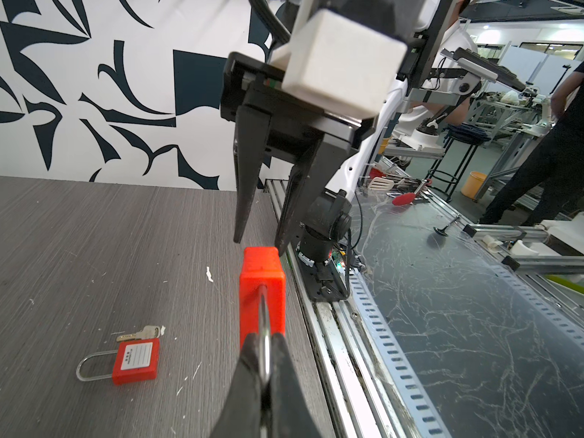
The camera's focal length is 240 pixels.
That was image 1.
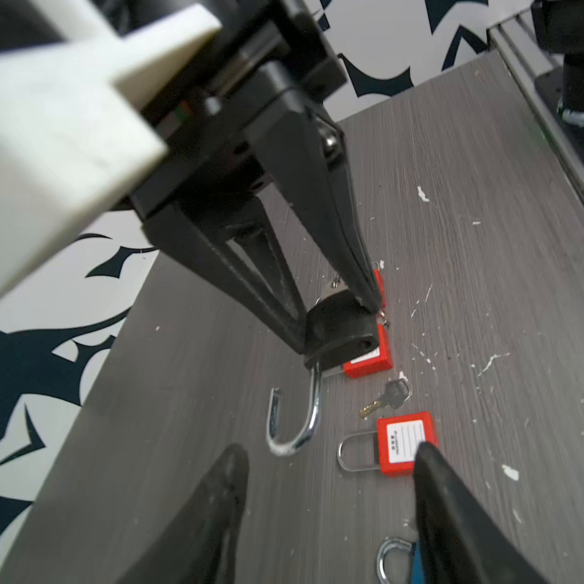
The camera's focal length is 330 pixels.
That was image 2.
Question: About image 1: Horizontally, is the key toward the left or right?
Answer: left

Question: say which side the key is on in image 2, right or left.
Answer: right

